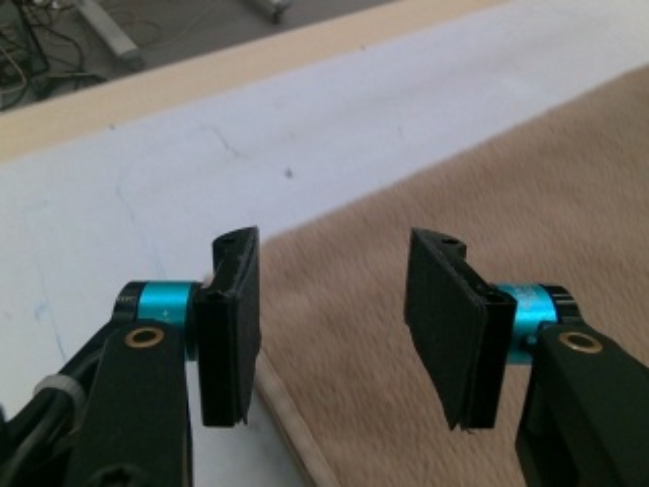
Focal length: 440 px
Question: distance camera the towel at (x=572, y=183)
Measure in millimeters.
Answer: 254

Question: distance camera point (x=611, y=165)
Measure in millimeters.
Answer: 261

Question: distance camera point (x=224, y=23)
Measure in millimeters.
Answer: 1514

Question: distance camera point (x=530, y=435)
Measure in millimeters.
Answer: 75

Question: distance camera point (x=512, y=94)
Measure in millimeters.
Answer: 328

